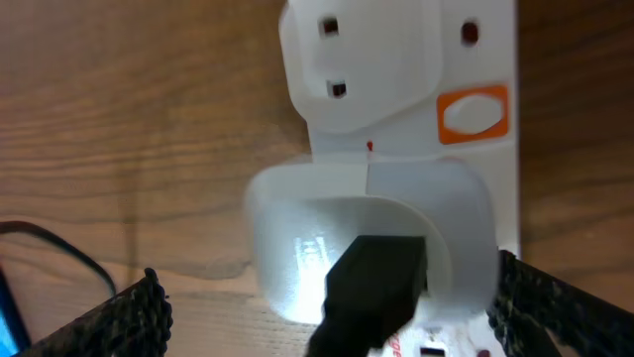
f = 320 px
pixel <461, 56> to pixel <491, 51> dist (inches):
0.3
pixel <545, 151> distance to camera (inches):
4.4
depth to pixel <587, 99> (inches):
4.1
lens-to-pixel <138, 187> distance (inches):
7.0
